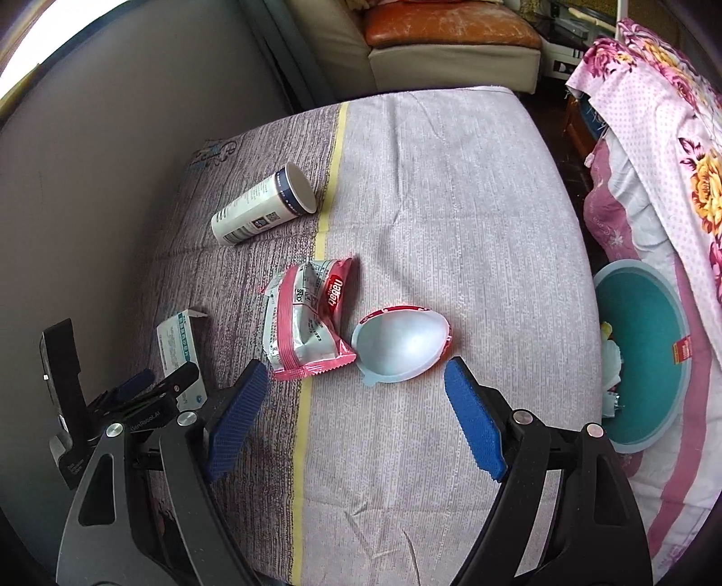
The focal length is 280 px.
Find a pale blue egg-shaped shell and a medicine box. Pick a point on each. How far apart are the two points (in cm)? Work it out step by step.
Pale blue egg-shaped shell: at (401, 345), depth ≈ 20.7 cm
Medicine box: at (178, 347), depth ≈ 24.7 cm
Difference across the image ≈ 22.3 cm
Depth difference = 24.7 − 20.7 = 4.0 cm
Distance = √(difference across the image² + depth difference²) = √(22.3² + 4.0²) = 22.7 cm
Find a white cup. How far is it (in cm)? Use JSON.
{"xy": [266, 205], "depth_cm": 24.5}
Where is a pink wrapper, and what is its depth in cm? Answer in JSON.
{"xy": [307, 325], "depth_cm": 20.4}
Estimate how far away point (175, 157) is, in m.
0.478
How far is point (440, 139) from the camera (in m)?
0.271
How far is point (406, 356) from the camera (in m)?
0.202
